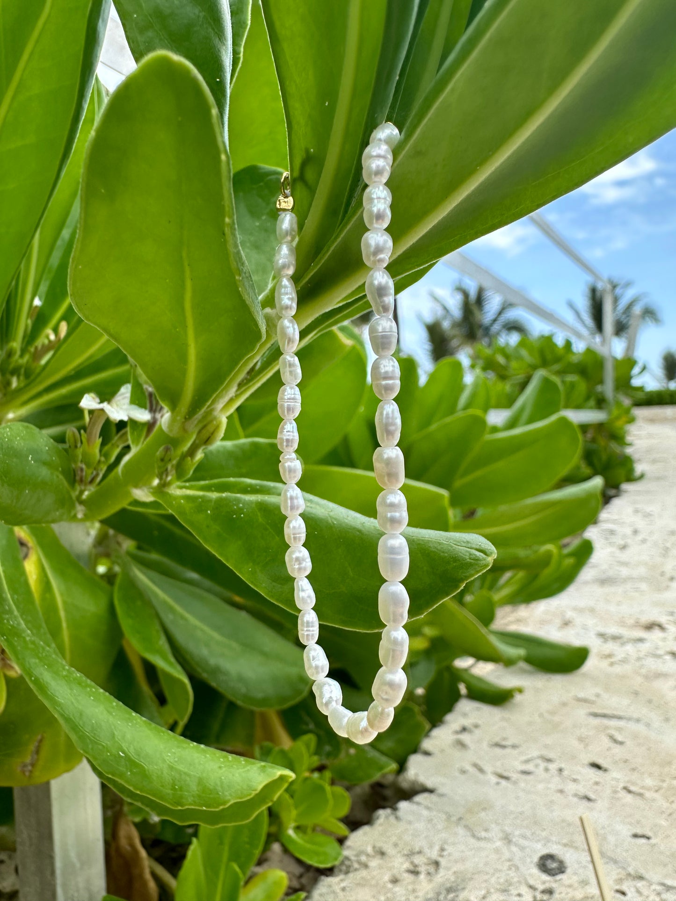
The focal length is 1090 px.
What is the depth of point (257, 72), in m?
0.25
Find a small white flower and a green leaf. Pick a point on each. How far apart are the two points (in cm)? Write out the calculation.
Small white flower: pixel (117, 407), depth ≈ 21.8 cm
Green leaf: pixel (165, 239), depth ≈ 16.7 cm
Difference in the image plane ≈ 2.9 cm
Depth difference = 21.8 - 16.7 = 5.1 cm
Distance = √(difference in the image plane² + depth difference²) = √(2.9² + 5.1²) = 5.9 cm
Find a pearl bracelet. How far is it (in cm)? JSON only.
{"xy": [382, 456], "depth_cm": 17.7}
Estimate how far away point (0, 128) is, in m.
0.21
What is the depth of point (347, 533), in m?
0.21
